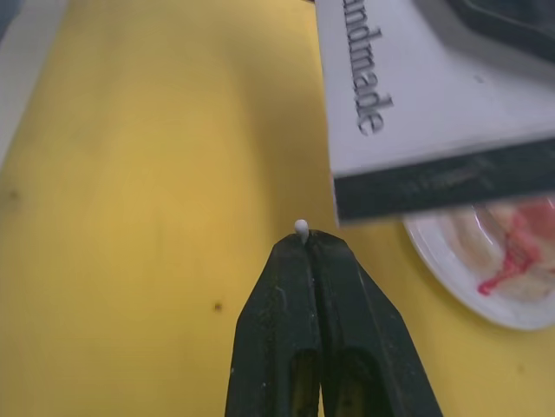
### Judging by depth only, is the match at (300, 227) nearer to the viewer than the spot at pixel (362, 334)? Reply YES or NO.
NO

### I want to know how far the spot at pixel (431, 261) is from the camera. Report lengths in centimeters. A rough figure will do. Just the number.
18

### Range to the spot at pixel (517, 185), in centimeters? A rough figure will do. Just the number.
8

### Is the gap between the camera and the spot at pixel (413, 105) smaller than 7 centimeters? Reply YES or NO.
NO

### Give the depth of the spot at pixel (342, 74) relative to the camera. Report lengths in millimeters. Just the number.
115

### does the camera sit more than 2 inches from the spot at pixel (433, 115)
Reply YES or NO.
YES

